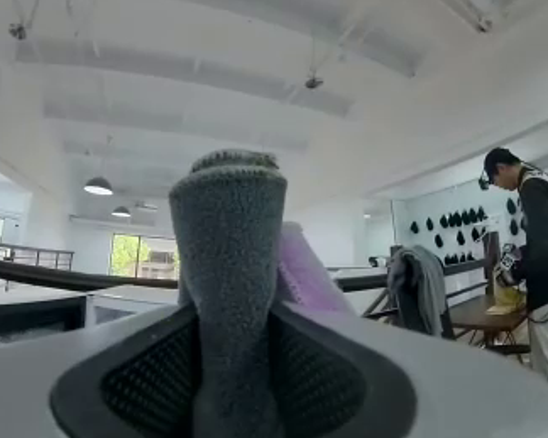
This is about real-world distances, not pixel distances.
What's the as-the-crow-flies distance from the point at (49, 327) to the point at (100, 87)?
about 4.07 meters
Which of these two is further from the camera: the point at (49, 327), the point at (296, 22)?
the point at (296, 22)
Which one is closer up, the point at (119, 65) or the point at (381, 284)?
the point at (381, 284)
